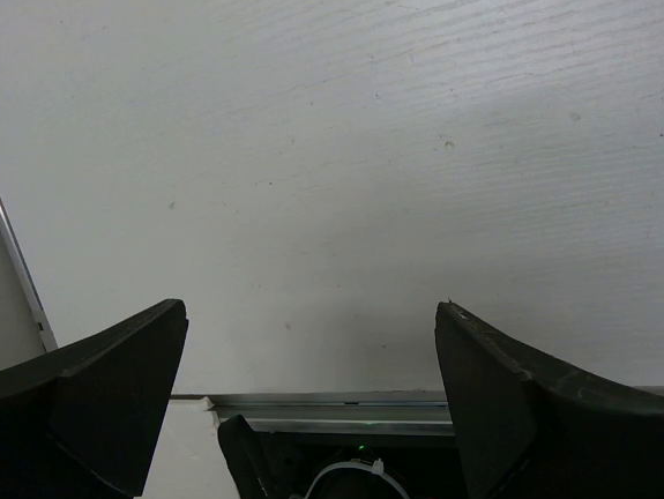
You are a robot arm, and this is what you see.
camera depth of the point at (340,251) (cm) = 25
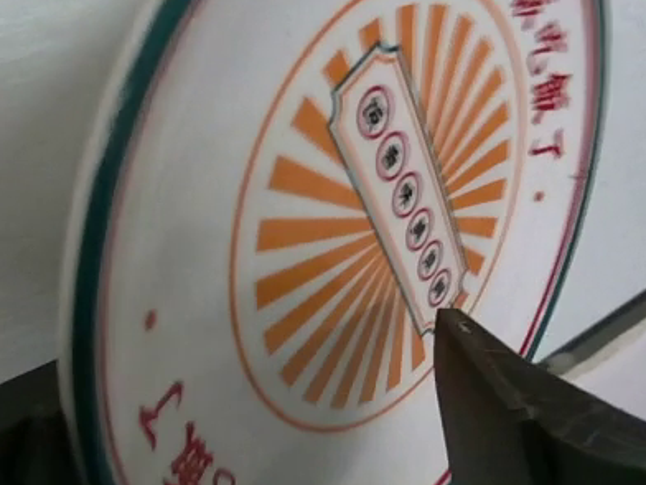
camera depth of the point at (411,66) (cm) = 15
